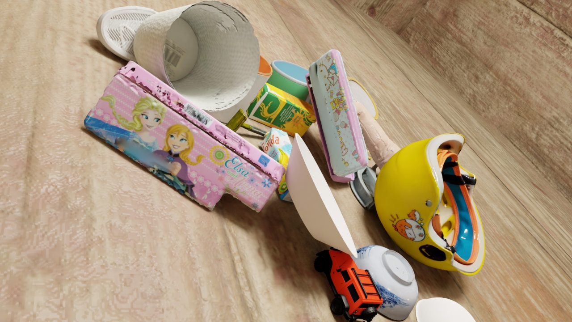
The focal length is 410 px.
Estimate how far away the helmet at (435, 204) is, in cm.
69.7
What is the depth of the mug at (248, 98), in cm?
65.8
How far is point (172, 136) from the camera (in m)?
0.450
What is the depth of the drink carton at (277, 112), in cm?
75.0
